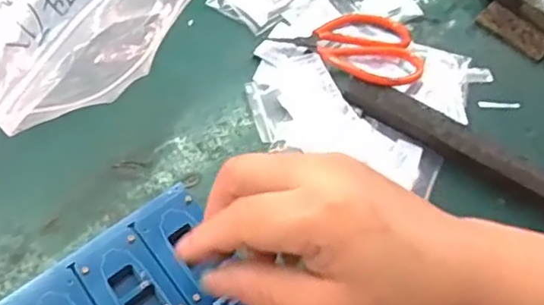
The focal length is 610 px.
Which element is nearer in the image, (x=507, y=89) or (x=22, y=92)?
(x=22, y=92)

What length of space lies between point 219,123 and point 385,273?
18.4 cm

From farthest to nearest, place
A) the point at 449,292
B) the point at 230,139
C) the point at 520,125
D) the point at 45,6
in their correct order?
1. the point at 520,125
2. the point at 230,139
3. the point at 45,6
4. the point at 449,292

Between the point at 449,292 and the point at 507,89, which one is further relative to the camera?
the point at 507,89

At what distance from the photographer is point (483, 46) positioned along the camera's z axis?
0.50 meters

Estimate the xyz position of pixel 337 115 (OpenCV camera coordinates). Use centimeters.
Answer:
(4.3, -2.7, 42.8)

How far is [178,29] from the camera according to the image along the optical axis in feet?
1.48

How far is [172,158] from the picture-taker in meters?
0.40

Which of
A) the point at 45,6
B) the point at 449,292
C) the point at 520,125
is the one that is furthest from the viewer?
the point at 520,125

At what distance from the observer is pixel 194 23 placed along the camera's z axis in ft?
1.49

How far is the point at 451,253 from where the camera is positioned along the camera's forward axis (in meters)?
0.28

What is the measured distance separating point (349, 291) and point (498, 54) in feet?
0.98

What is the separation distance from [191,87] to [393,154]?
0.477 ft

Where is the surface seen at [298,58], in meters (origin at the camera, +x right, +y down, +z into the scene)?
(0.018, -0.071, 0.452)

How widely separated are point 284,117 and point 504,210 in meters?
0.15

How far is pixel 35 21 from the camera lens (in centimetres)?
30.2

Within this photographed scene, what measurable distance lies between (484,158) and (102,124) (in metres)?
0.25

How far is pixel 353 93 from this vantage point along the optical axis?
43.4cm

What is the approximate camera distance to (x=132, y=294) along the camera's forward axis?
343 mm

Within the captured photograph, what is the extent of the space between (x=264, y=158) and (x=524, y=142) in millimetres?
248

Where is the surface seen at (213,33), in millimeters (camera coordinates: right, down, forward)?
(-45, -91, 453)

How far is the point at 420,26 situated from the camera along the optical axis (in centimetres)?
49.3
